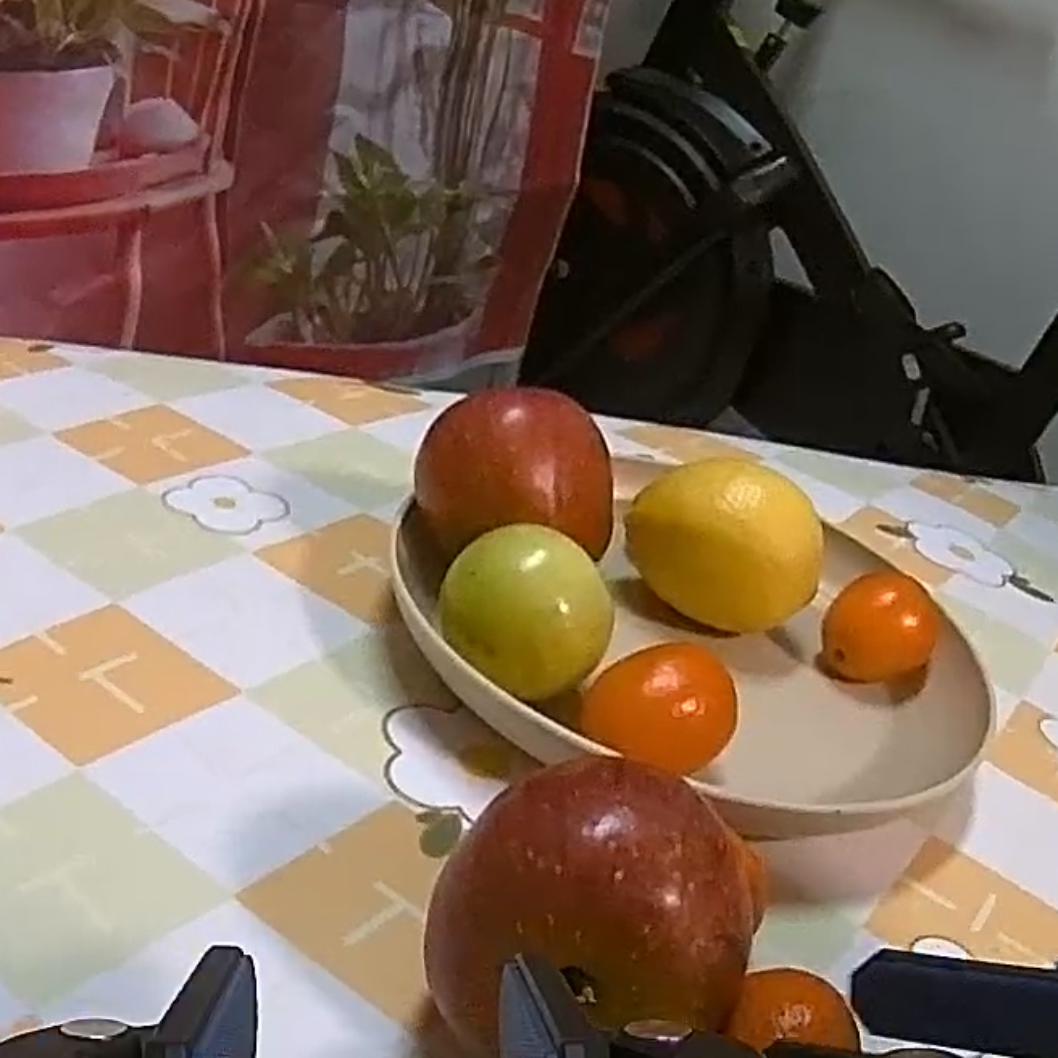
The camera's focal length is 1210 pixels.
The green apple located at (528,612) has a width of 4.8 cm.
The width of the lemon located at (724,539) is 6.1 cm.
From the lens, the exercise bike located at (662,313) is about 140.6 cm away.
